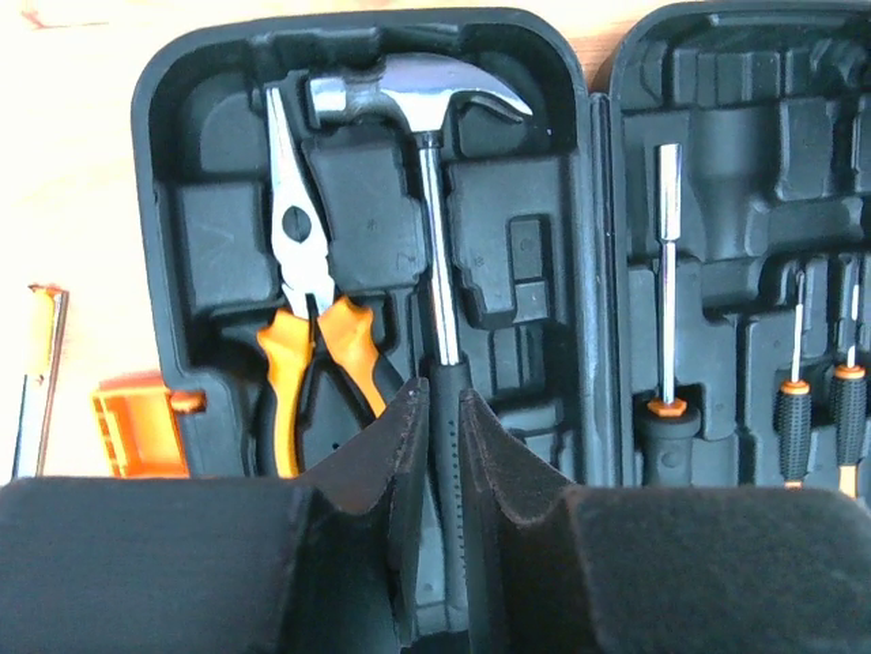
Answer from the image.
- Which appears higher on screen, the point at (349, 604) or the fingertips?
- The fingertips
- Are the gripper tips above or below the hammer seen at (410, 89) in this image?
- Below
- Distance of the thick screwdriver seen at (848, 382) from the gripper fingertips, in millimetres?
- About 192 millimetres
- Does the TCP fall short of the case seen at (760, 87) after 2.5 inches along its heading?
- Yes
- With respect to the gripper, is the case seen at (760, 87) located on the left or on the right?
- Right
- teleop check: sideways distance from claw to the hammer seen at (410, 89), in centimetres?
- 1.2 centimetres to the left
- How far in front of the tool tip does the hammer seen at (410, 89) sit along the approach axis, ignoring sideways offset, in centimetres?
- About 8.6 centimetres
